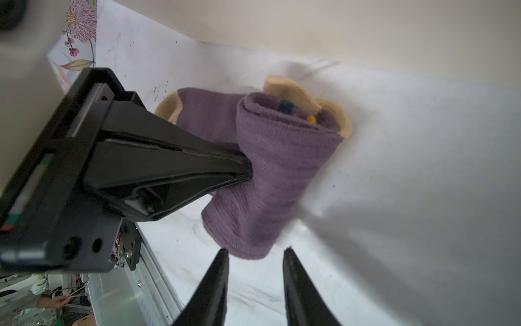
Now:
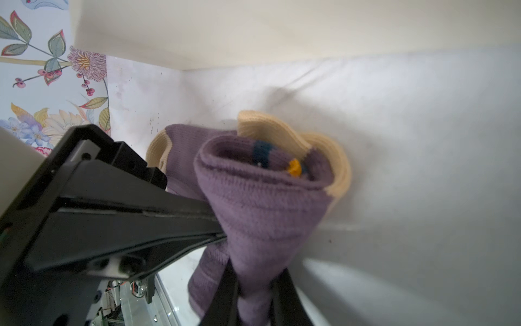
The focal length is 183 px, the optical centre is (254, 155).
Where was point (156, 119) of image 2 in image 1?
[163, 87]
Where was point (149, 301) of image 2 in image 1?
[132, 269]
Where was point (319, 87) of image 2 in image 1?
[334, 69]
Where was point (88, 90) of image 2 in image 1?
[71, 49]
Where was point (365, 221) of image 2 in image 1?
[354, 167]
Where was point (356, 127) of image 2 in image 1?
[357, 99]
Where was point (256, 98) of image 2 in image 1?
[279, 73]
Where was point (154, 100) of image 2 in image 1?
[162, 68]
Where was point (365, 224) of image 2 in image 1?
[354, 170]
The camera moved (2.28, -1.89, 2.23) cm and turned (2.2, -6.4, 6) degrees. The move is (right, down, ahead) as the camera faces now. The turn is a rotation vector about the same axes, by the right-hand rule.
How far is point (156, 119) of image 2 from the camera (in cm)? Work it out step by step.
In image 1: (163, 87)
Lens distortion: small
Corrected for the turn = (163, 87) rotated by (-2.2, 6.4, -6) degrees = (182, 106)
Shift in x = 182 - 156 = 26 px
Pixels from centre = 182 - 254 = -72 px
Depth = (focal length * move right - pixels from centre * move ahead) / shift = (183 * 2.28 - (-72) * 2.23) / 26 = (417.24 - (-160.56)) / 26 = 577.8 / 26 = 22.2 cm
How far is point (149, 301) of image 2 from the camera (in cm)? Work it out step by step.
In image 1: (132, 269)
Lens distortion: small, but non-square pixels can throw off triangulation
Depth ≈ 30.9 cm
